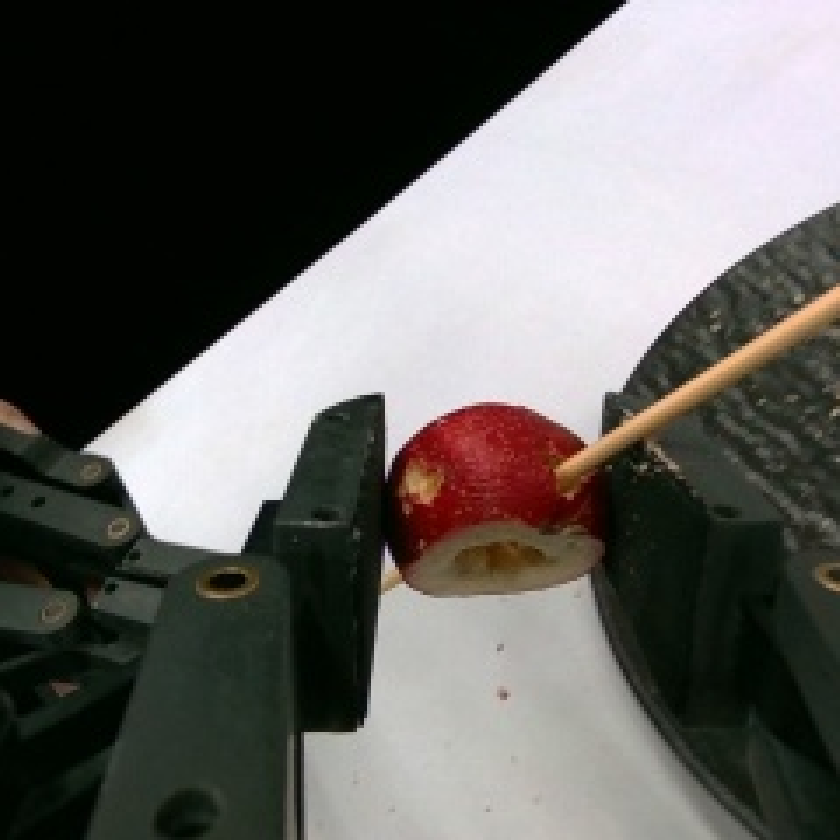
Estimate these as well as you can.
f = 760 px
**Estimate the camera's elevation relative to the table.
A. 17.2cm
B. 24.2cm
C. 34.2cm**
A

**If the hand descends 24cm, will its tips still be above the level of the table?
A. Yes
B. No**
B

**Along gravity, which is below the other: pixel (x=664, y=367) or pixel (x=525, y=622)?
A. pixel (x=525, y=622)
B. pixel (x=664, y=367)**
A

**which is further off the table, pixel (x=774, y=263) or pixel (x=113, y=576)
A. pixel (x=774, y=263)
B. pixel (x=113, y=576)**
B

